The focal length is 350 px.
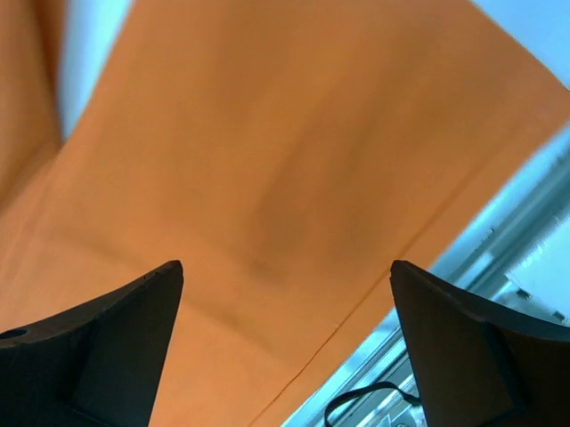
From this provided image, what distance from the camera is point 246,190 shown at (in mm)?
220

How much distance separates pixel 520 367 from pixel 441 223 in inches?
6.09

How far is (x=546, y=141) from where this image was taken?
0.189 meters

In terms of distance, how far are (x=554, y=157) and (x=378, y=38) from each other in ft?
0.386

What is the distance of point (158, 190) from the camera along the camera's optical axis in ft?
0.744

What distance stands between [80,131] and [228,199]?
0.103 meters

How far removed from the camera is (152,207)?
232 millimetres

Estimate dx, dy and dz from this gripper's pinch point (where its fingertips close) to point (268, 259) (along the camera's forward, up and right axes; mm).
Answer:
(86, -6, -12)

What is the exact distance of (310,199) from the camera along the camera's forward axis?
0.217 metres

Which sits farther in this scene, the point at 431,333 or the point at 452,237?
the point at 452,237

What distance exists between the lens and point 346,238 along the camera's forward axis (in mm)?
223

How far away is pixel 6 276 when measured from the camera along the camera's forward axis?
0.266 meters

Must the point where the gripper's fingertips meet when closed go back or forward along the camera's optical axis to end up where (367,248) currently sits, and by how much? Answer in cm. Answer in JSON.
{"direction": "forward", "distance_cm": 7.5}

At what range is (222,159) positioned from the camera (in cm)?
21.5

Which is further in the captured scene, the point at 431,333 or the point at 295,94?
the point at 295,94

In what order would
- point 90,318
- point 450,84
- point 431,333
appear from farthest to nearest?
point 450,84 → point 431,333 → point 90,318

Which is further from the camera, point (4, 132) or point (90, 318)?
point (4, 132)

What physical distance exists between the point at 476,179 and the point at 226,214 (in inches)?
5.98

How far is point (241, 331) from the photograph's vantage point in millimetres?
258

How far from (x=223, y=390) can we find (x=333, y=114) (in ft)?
0.753

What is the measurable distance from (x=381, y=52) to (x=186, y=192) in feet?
0.464

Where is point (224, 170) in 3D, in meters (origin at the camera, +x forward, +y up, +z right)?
(0.217, 0.028, -0.040)

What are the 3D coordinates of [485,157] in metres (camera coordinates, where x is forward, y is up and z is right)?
(0.196, 0.033, 0.111)

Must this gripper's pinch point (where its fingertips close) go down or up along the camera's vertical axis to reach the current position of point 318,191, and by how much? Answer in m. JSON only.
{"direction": "up", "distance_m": 0.038}

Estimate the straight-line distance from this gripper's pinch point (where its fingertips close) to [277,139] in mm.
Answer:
90

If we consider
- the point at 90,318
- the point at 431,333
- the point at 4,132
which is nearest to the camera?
the point at 90,318

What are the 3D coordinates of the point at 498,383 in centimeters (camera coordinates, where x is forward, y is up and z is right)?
(7.4, -3.6, 4.5)
